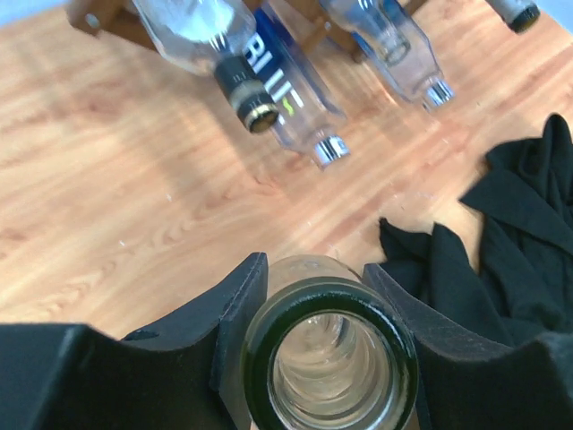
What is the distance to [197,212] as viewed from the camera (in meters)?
0.414

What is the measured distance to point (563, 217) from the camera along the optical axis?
410mm

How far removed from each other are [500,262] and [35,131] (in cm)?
51.4

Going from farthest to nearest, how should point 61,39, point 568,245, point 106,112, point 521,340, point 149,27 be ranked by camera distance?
point 61,39, point 106,112, point 568,245, point 521,340, point 149,27

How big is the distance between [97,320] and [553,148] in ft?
1.698

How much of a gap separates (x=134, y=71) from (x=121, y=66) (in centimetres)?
1.7

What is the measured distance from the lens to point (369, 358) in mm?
80

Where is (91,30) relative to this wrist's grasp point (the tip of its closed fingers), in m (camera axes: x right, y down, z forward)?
(-0.155, -0.156, 0.148)

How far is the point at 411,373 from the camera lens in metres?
0.067

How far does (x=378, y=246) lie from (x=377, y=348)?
351mm

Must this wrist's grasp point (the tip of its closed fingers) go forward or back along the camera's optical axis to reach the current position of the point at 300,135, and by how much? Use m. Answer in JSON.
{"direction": "forward", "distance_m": 0.221}

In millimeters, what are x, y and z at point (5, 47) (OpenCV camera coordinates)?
(-317, -191, 465)

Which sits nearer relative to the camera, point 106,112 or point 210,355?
point 210,355

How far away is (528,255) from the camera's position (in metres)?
0.405

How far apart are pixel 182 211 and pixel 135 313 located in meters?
0.109

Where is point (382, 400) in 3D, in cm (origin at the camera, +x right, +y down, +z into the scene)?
(2.0, 3.8, 7.6)

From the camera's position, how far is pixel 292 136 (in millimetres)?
372

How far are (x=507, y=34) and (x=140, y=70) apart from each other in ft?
1.802

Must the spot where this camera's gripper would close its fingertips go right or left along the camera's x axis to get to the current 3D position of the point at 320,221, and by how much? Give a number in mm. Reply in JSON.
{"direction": "right", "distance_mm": 26}

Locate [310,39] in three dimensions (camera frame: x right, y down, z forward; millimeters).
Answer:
(27, -195, 430)

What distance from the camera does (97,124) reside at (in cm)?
44.0

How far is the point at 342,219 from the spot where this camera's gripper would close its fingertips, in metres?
0.286

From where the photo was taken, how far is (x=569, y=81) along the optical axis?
564mm

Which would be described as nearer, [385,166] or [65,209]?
[65,209]

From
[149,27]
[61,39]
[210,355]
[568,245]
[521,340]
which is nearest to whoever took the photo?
[210,355]

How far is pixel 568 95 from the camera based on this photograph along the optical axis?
552 millimetres

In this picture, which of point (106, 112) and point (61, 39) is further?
point (61, 39)
